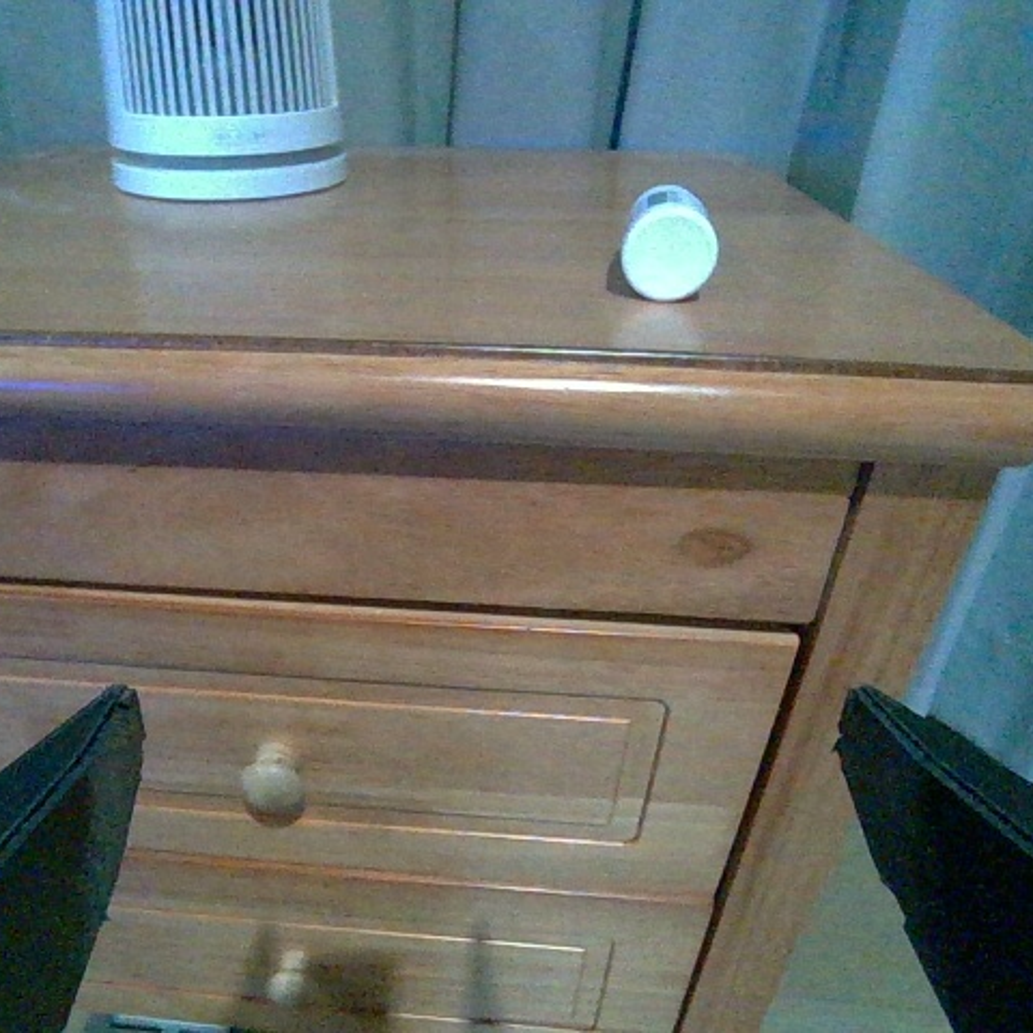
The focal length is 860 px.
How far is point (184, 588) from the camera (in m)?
0.30
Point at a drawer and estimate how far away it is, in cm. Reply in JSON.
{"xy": [289, 711], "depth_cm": 31.9}
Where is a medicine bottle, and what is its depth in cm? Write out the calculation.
Location: (670, 242)
Edges: (620, 244), (717, 244)
Apparent size = 717 - 620 = 97 px
True size ≈ 3.0 cm
Distance = focal length × true size / apparent size = 860 × 3.0 / 97 = 26.6 cm
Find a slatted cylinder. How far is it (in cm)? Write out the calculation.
Location: (222, 95)
Edges: (106, 101), (336, 101)
Apparent size = 336 - 106 = 230 px
True size ≈ 11.7 cm
Distance = focal length × true size / apparent size = 860 × 11.7 / 230 = 43.7 cm
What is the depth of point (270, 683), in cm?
31.3
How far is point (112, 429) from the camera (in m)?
0.26
